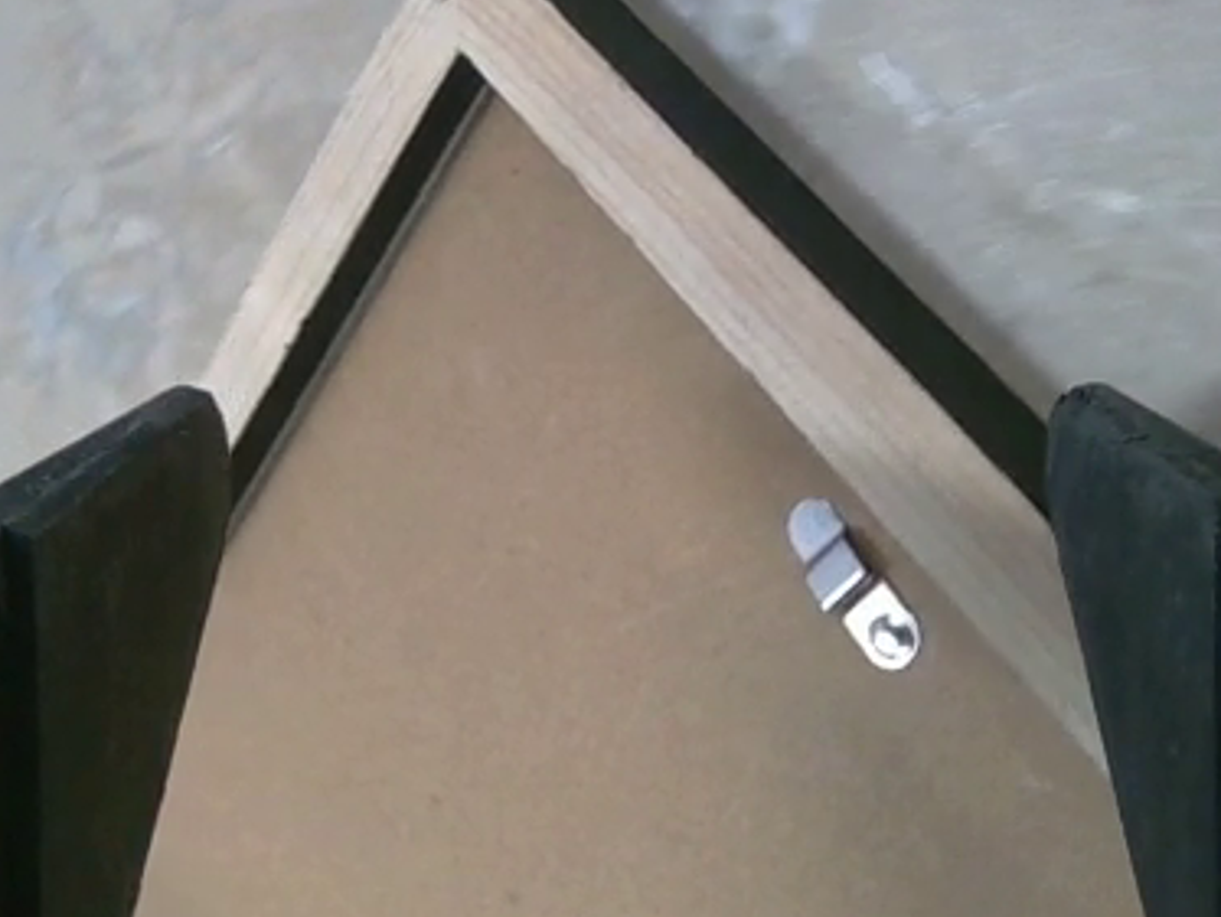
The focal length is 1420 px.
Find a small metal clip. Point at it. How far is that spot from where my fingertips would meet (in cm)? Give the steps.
Where the fingertips would meet: pixel (634, 417), depth ≈ 15.0 cm
Small metal clip: pixel (850, 592), depth ≈ 18.2 cm
Ahead = object depth - fingertip depth = 18.2 - 15.0 = 3.2 cm
Right of the fingertips ≈ 2.7 cm
Down from the fingertips ≈ 2.6 cm
Total distance = √(ahead² + right² + down²) = √(3.2² + 2.7² + 2.6²) = 4.9 cm
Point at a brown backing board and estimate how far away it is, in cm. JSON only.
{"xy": [569, 801], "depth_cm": 21.5}
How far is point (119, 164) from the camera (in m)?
0.296
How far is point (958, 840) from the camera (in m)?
0.174
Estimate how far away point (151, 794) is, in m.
0.127
